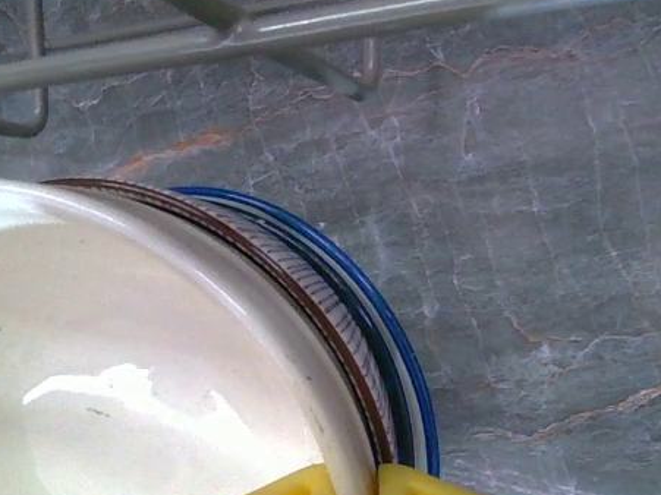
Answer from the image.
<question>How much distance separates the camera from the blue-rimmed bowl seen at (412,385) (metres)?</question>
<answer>0.117 metres</answer>
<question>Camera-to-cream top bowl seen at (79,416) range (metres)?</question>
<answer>0.132 metres</answer>
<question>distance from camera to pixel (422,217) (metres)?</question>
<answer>0.171 metres</answer>
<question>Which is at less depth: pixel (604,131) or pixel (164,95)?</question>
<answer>Pixel (604,131)</answer>
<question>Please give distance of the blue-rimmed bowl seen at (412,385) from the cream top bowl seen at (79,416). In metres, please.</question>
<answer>0.077 metres</answer>
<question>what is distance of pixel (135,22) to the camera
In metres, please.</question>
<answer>0.210 metres</answer>
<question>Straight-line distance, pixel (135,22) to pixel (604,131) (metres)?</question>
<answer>0.162 metres</answer>
